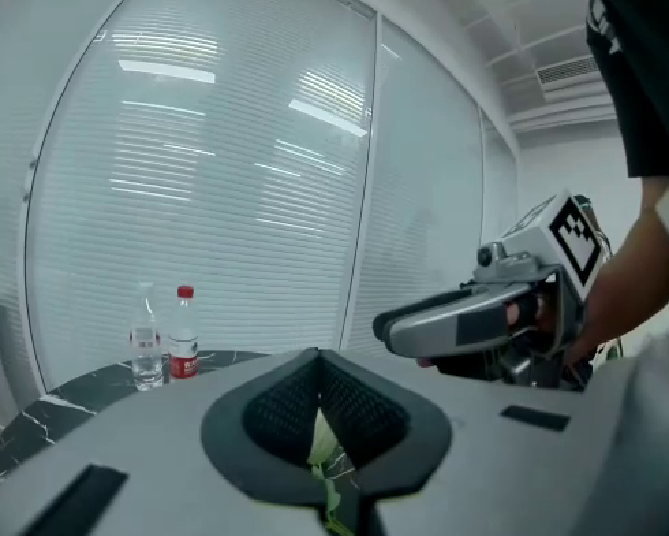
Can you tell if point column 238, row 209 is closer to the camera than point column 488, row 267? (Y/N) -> N.
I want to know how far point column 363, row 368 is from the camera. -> ~8.9 cm.
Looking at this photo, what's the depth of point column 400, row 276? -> ~90.8 cm.
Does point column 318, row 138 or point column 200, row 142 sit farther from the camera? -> Point column 318, row 138.
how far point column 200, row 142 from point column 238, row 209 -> ~23.2 cm.
